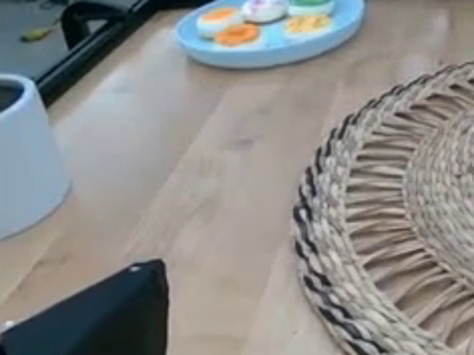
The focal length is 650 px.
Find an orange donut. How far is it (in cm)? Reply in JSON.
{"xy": [238, 35], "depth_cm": 60.2}
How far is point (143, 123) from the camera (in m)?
0.512
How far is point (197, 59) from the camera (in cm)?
59.8
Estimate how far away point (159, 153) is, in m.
0.466
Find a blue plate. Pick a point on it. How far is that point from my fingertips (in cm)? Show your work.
Where the fingertips would meet: at (387, 273), depth: about 11.0 cm
Blue plate: at (284, 49), depth: about 56.7 cm
Ahead = object depth - fingertip depth = 56.7 - 11.0 = 45.7 cm
Right of the fingertips: about -4.7 cm
Down from the fingertips: about -11.6 cm
Straight-line distance = sqrt(ahead^2 + right^2 + down^2) = sqrt(45.7^2 + (-4.7)^2 + (-11.6)^2) = 47.4 cm
